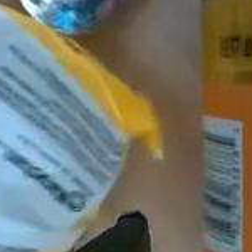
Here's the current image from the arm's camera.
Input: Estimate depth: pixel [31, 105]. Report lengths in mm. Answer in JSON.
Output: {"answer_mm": 134}
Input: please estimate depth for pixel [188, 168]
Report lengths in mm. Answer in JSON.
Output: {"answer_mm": 166}
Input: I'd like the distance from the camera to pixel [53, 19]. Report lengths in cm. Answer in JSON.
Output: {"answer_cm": 14.7}
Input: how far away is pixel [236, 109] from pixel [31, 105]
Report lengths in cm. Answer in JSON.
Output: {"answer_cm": 4.8}
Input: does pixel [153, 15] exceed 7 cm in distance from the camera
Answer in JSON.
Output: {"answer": true}
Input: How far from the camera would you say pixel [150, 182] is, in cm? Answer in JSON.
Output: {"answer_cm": 16.9}
